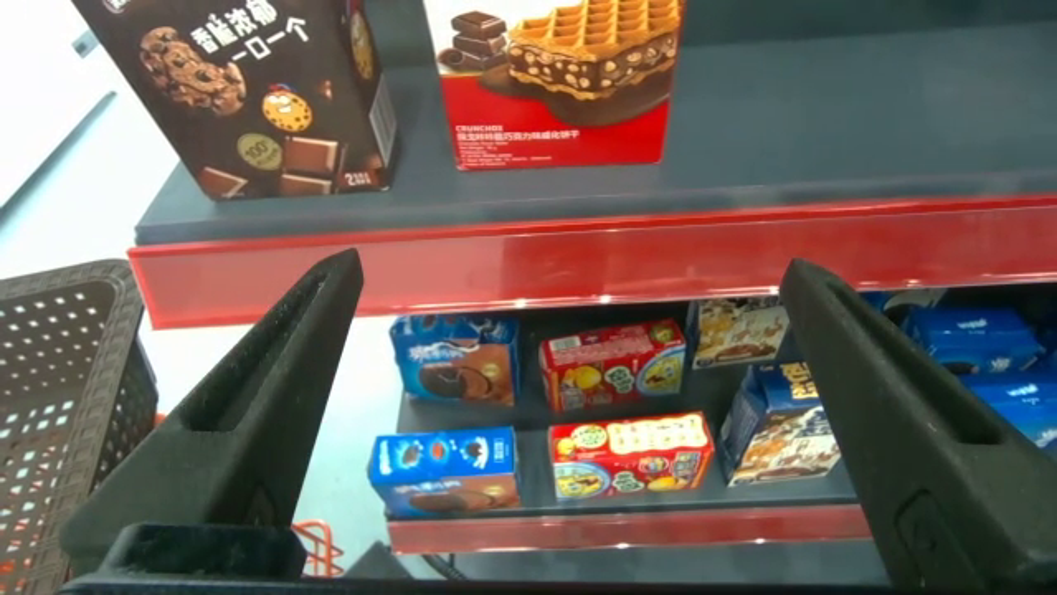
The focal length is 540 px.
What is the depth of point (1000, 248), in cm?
21.3
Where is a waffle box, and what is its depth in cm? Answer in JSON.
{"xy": [255, 76], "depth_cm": 18.9}
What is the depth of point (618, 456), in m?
0.43
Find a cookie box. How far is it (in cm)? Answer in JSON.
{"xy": [648, 453], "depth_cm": 42.8}
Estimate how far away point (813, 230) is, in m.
0.21
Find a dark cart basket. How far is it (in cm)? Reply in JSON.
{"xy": [56, 357], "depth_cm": 34.5}
